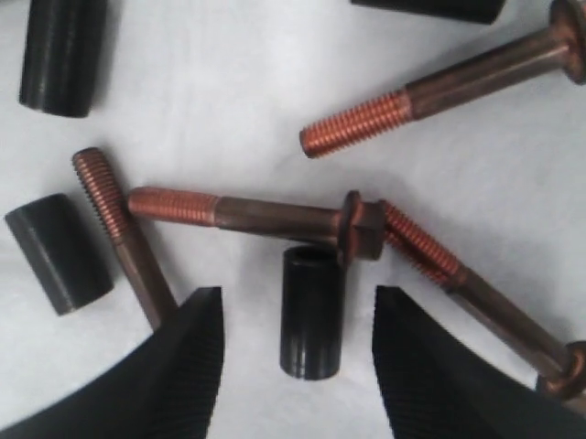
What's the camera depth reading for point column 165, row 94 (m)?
0.126 metres
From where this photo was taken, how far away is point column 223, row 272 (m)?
0.134 metres
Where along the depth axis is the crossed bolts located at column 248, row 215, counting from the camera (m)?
0.114 metres
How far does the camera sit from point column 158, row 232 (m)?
0.135 metres
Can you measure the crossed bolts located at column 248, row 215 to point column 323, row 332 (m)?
0.036 metres
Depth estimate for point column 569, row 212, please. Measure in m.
0.116 metres
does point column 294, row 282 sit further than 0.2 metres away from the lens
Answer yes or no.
no
